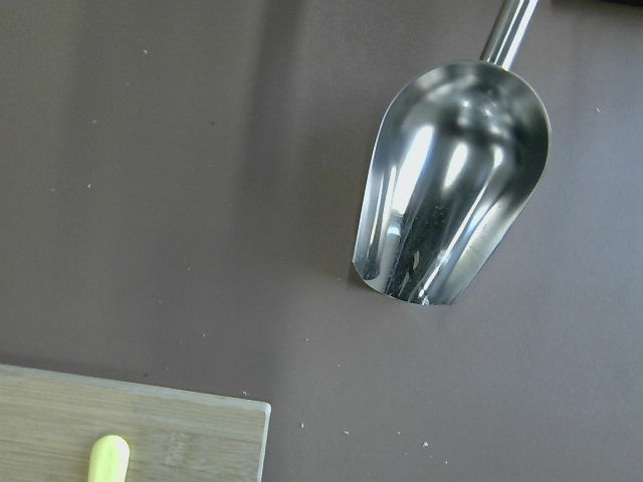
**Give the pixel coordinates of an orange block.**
I can't answer that: there isn't an orange block in the photo.

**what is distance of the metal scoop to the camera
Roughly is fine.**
28 centimeters

